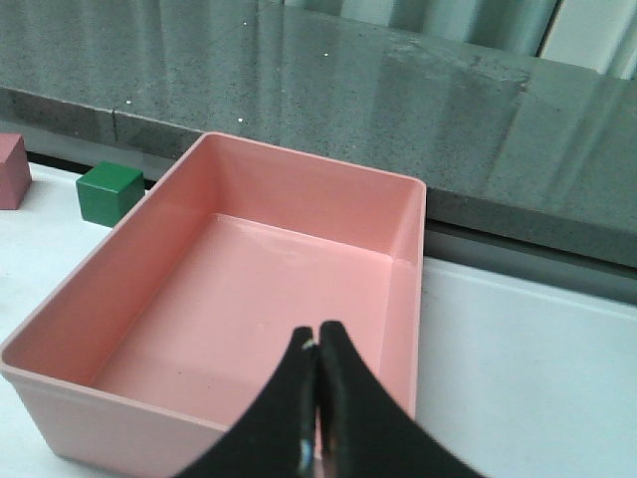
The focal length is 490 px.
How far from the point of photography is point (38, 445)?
1.095 ft

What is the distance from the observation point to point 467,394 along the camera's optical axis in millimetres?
423

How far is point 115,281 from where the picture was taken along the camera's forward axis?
14.98 inches

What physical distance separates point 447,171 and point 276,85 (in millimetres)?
272

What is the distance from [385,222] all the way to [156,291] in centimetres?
24.3

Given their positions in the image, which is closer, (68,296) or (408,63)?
(68,296)

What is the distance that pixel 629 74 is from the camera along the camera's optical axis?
3.181ft

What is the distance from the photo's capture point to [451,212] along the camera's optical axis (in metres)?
0.523

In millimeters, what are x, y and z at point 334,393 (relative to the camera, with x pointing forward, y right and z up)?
(84, 3, -28)

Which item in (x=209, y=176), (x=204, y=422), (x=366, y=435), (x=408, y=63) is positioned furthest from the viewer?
(x=408, y=63)

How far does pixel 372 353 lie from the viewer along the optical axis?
436mm

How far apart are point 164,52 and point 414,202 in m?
0.431

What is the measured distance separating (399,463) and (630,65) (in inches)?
44.65

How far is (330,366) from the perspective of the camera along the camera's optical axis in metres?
0.091

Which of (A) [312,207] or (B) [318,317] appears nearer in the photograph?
(B) [318,317]

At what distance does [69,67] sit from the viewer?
60.3 cm

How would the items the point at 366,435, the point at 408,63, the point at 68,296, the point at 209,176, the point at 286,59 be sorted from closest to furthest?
the point at 366,435
the point at 68,296
the point at 209,176
the point at 286,59
the point at 408,63

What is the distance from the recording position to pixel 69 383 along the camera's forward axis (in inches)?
10.55

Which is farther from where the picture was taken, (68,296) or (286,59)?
(286,59)

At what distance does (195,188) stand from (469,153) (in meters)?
0.323

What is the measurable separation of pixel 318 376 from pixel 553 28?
3.583 ft

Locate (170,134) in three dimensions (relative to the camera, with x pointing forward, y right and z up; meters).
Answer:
(0.537, -0.158, 0.101)

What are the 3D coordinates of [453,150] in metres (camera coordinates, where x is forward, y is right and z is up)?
(0.591, 0.166, 0.092)
